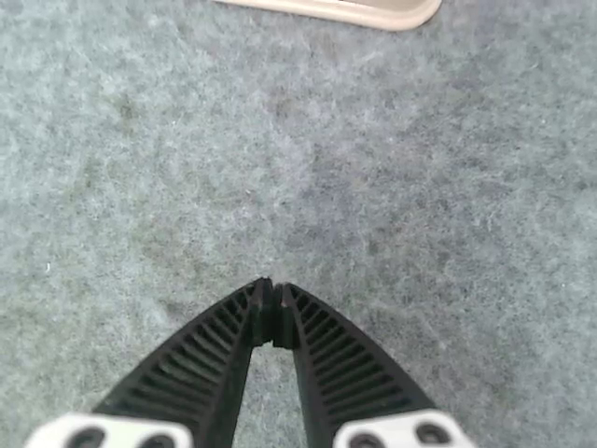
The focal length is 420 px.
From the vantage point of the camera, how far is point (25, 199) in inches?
6.61

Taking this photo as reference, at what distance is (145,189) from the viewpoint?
16.5 cm

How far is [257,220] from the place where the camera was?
160 millimetres

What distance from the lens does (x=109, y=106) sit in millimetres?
173

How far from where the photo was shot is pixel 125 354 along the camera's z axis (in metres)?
0.15

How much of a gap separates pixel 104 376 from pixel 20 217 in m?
0.07

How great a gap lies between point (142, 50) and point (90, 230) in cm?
7.8

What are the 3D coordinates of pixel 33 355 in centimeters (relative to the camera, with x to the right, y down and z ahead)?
(-10.1, 4.8, 15.6)

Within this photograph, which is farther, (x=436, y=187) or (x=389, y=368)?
(x=436, y=187)

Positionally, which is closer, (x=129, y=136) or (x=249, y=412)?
(x=249, y=412)

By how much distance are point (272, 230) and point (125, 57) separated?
3.85 inches

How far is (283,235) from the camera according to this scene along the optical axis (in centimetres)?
15.8

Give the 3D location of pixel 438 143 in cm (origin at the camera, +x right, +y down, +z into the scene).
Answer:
(5.0, -3.1, 16.1)

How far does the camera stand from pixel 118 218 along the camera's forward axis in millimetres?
164

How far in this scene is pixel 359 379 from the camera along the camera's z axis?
0.297 feet

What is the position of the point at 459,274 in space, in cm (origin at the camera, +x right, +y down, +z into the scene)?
(5.4, 1.8, 15.1)

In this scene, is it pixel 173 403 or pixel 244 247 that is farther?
pixel 244 247

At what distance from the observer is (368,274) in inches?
6.02

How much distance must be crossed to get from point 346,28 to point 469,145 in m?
0.07

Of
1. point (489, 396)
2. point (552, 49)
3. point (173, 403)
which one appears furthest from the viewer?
point (552, 49)

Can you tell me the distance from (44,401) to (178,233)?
7.6 centimetres

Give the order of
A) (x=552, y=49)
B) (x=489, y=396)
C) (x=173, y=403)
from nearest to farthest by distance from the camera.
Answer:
(x=173, y=403) < (x=489, y=396) < (x=552, y=49)

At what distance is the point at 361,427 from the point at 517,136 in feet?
0.42
